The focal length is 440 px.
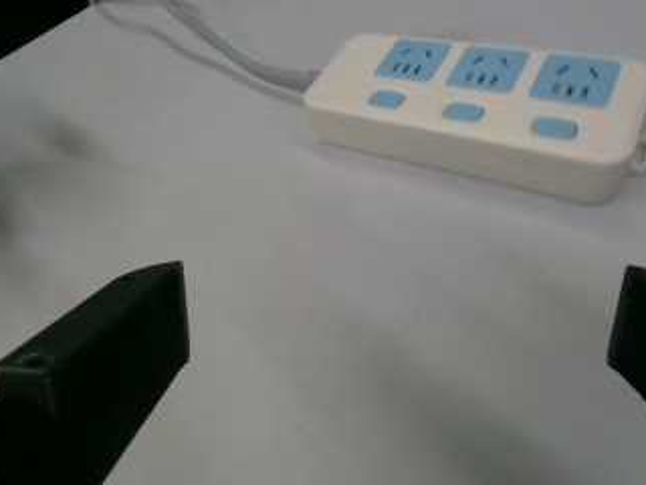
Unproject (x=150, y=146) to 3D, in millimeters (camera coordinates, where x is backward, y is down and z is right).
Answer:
(-314, -67, -120)

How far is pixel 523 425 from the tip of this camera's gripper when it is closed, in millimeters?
89

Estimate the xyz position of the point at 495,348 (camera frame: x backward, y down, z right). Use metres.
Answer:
(-0.168, 0.042, 0.068)

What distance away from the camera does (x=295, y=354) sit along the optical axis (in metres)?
0.193

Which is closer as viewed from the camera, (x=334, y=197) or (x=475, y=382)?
(x=475, y=382)

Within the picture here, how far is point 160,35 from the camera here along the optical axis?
409 millimetres

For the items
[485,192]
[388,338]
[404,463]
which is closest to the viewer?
[404,463]

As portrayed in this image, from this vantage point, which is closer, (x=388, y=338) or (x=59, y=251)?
(x=388, y=338)

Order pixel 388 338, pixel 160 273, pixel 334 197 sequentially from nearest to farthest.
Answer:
pixel 160 273
pixel 388 338
pixel 334 197

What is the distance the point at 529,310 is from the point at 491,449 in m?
0.056

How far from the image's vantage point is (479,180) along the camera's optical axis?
21.5cm

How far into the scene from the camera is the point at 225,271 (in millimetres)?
231

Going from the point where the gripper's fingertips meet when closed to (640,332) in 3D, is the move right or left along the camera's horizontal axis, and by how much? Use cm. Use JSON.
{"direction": "right", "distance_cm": 4.5}

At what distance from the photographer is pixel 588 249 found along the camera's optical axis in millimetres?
179

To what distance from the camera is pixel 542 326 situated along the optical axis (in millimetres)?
168

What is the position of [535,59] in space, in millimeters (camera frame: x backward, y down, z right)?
(-212, -92, 107)

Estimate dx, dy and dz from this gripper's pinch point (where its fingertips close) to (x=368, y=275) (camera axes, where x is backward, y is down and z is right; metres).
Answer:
(-0.093, 0.009, 0.005)

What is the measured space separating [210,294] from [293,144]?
10.5 centimetres

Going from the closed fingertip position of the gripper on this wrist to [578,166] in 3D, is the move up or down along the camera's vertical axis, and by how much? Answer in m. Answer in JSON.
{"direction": "up", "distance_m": 0.038}

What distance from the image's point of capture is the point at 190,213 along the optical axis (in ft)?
0.864

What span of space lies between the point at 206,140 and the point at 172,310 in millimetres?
231

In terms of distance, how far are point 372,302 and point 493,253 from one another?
58 millimetres

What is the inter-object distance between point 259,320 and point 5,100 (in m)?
0.370

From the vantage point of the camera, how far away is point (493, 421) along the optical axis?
0.154 meters

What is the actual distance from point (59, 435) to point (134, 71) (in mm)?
386

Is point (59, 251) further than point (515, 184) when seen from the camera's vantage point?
Yes

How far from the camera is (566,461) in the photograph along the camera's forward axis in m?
0.141
